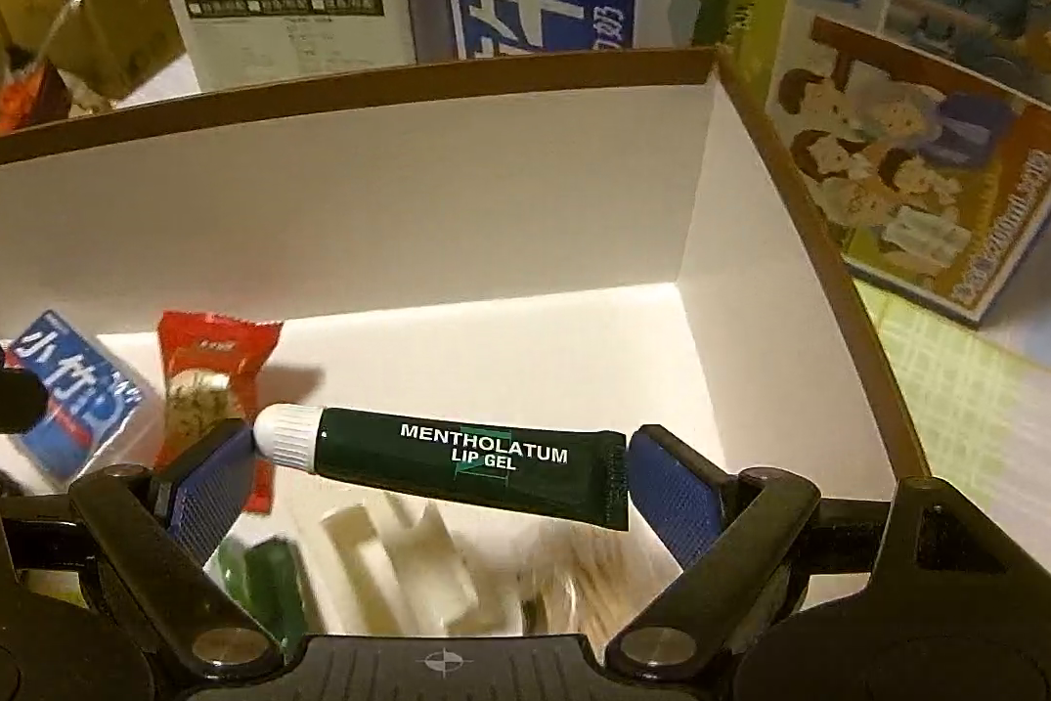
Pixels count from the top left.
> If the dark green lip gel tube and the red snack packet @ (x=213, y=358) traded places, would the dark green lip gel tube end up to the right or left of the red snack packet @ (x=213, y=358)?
left
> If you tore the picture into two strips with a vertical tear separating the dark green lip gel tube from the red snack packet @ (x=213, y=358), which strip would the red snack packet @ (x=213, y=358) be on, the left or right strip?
left
